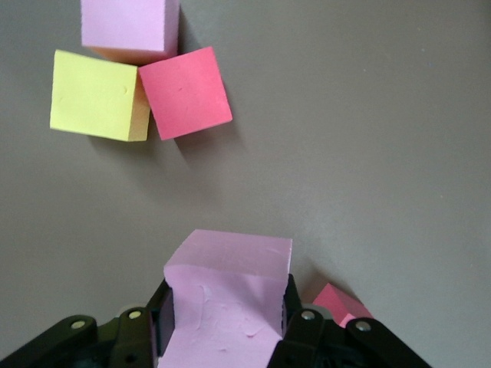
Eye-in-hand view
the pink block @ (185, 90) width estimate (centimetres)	6
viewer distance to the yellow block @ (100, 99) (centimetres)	23
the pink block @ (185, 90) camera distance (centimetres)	24
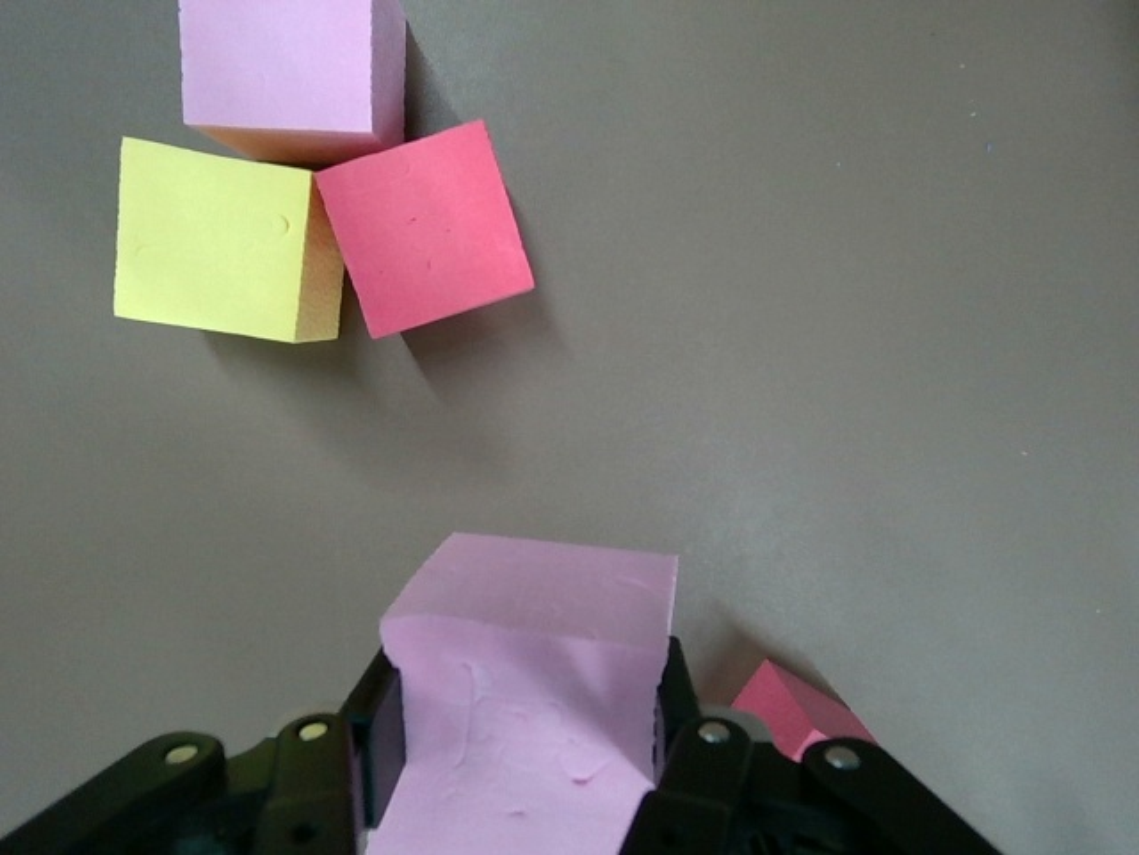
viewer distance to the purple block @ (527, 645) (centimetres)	13
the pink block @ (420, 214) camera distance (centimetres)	24
